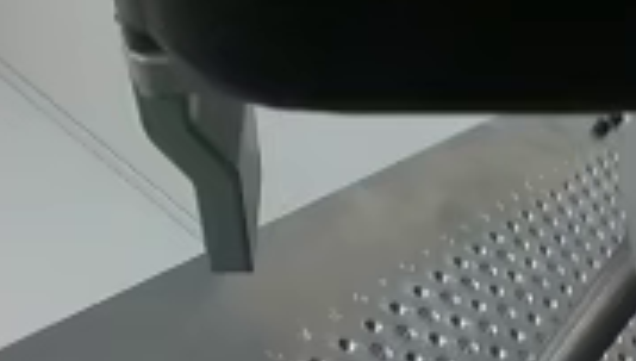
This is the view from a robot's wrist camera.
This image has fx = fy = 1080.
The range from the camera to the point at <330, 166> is 1.409 metres.
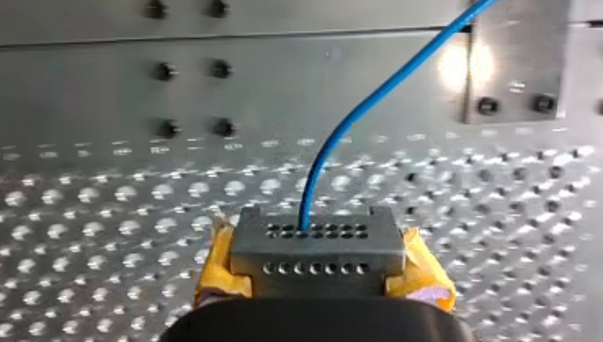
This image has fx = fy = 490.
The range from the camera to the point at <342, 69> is 0.261 metres.
